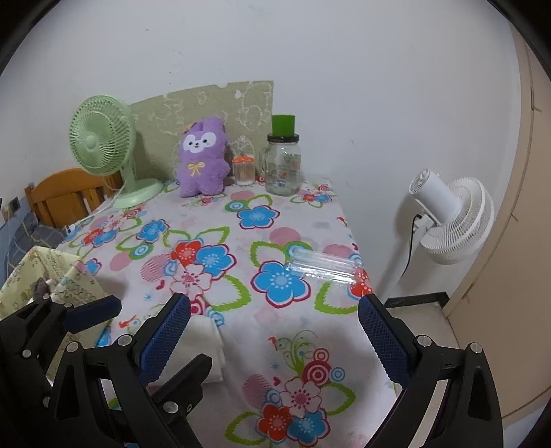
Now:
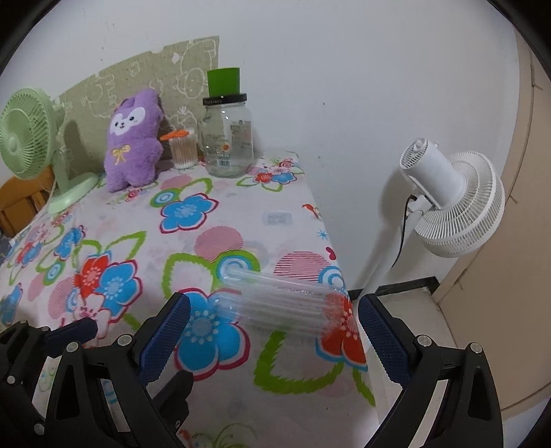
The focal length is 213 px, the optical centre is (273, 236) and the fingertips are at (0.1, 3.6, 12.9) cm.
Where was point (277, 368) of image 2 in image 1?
[327, 301]
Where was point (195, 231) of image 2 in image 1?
[267, 229]
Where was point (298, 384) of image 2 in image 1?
[338, 309]
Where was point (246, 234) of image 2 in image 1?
[302, 233]
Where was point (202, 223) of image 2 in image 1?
[271, 225]
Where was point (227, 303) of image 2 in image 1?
[295, 268]
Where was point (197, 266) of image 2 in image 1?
[273, 249]
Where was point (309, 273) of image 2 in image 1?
[342, 256]
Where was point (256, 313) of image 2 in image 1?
[313, 274]
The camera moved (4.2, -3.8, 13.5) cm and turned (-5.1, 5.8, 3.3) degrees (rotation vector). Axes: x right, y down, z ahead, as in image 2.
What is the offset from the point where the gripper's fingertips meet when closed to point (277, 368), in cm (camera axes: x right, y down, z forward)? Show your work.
In image 1: (327, 301)
Lens distortion: too large to triangulate
Estimated depth ≈ 13.0 cm
Right of the camera ≈ 0.3 cm
Down from the camera ≈ 9.4 cm
Offset = (right, down, depth) − fingertips = (0.3, 9.4, 13.0) − (0.1, 3.6, 12.9) = (0.2, 5.8, 0.1) cm
Between the fingers? no
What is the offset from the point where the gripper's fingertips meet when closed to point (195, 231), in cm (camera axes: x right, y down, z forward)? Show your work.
In image 1: (267, 229)
Lens distortion: too large to triangulate
Estimated depth ≈ 24.0 cm
Right of the camera ≈ -9.3 cm
Down from the camera ≈ -0.6 cm
Offset = (right, down, depth) − fingertips = (-9.3, -0.6, 24.0) − (0.1, 3.6, 12.9) = (-9.4, -4.2, 11.1) cm
Between the fingers? no
